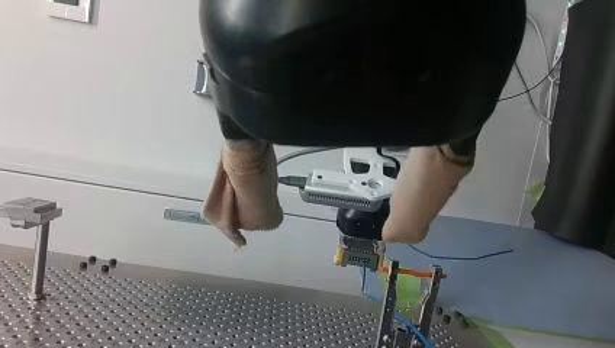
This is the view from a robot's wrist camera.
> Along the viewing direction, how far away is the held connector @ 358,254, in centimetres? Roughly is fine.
Looks like 56 cm.
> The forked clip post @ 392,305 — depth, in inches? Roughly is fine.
Roughly 11 in from the viewpoint.
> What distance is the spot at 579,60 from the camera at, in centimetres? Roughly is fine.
I'd estimate 122 cm.
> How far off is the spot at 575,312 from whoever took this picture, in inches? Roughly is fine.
Looks like 31 in.
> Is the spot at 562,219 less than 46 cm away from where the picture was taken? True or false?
false
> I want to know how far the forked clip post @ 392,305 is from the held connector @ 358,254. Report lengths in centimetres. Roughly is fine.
I'd say 29 cm.
